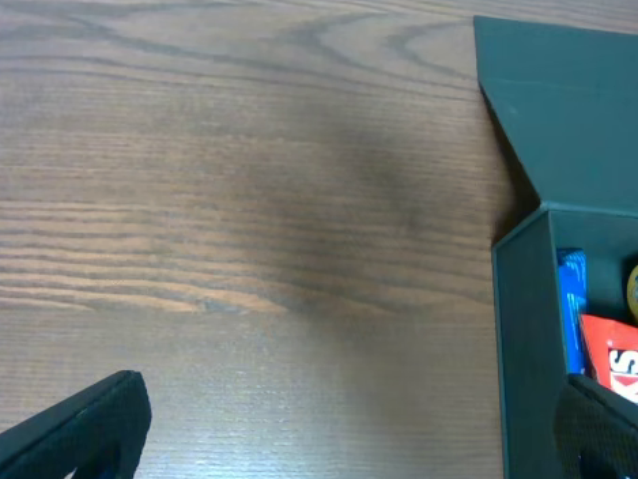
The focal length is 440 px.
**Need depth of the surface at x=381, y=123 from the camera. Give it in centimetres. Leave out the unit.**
37.6

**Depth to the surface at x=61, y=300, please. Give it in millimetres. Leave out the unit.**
317

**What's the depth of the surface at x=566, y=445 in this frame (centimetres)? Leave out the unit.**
8.7

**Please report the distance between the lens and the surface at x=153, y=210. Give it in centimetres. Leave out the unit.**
34.1

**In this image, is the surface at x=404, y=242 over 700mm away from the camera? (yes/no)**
No

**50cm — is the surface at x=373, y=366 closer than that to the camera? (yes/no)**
Yes

